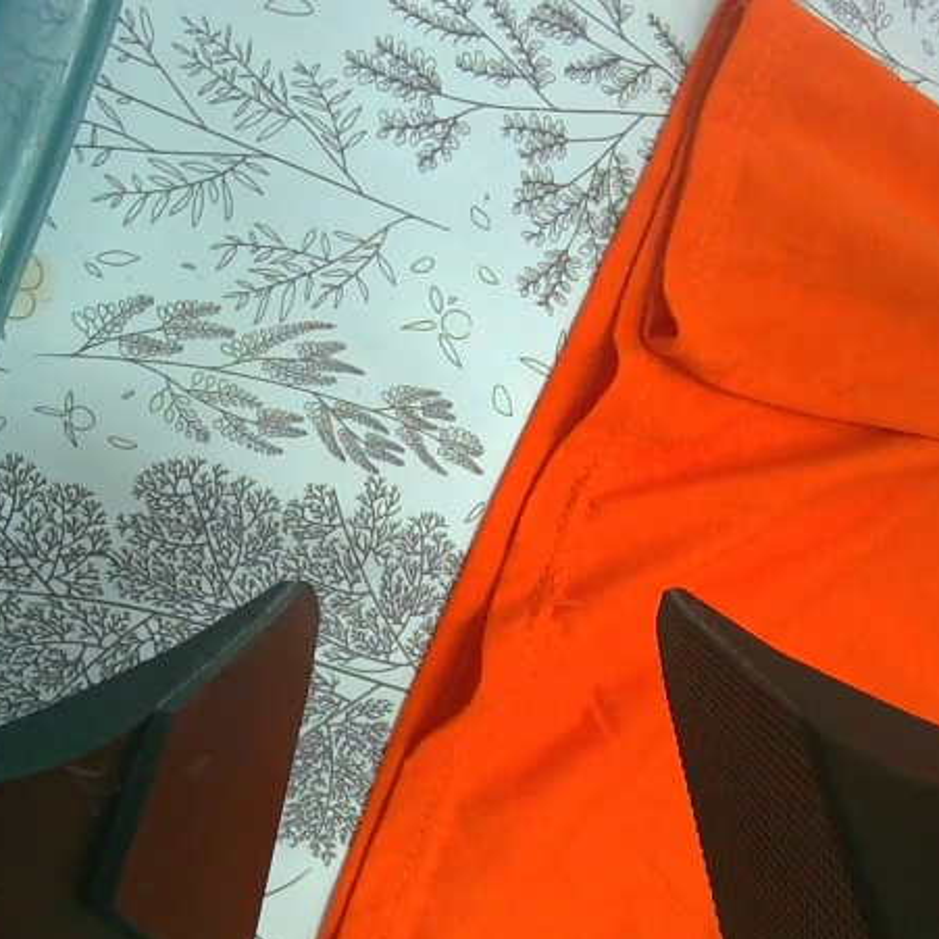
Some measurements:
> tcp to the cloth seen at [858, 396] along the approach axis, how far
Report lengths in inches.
4.2
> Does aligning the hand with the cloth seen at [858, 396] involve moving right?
yep
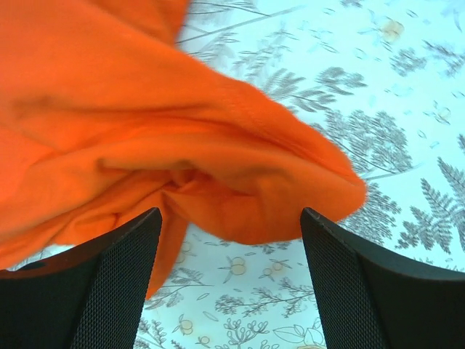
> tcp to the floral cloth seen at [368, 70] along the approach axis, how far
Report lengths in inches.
3.7
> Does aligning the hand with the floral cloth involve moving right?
yep
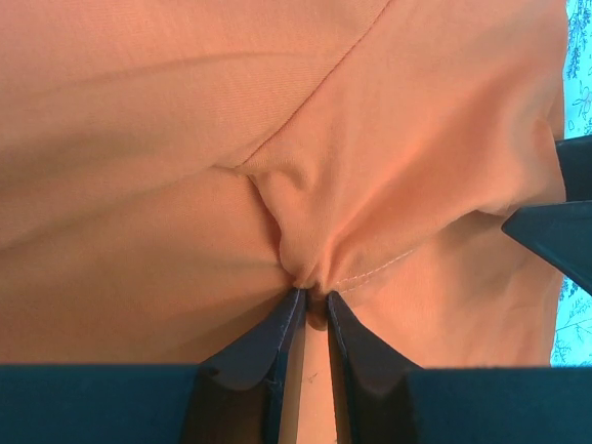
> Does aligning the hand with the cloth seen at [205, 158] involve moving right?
nope
